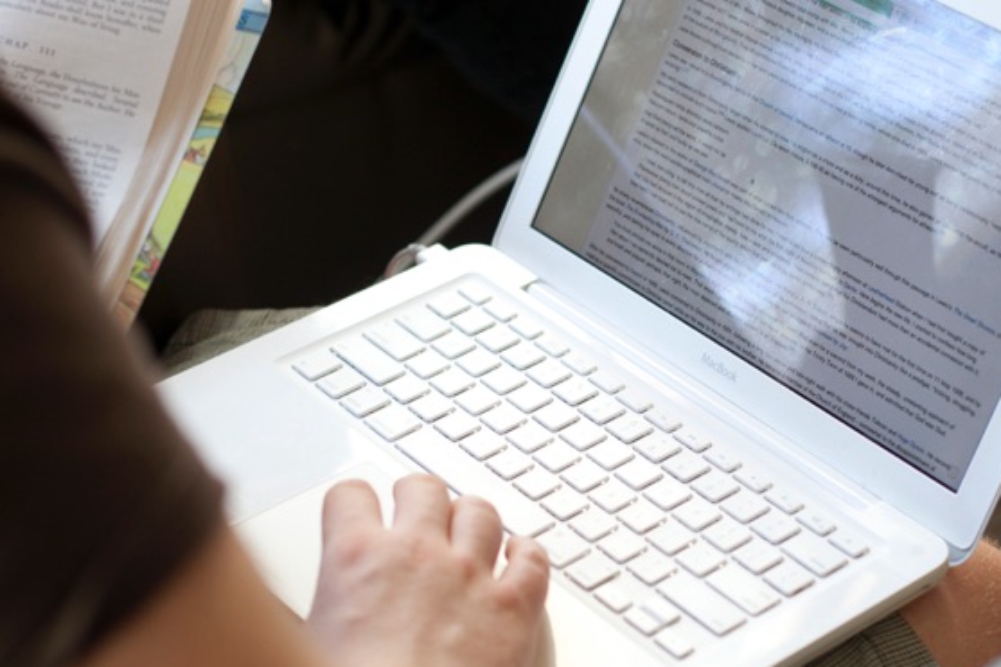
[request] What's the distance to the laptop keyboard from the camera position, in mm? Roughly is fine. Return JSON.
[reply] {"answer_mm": 1097}
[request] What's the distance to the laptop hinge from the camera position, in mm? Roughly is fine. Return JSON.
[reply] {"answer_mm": 1137}
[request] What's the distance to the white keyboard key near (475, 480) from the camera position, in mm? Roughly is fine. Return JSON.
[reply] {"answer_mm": 1089}
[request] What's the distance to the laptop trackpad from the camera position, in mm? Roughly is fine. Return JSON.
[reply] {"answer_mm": 1052}
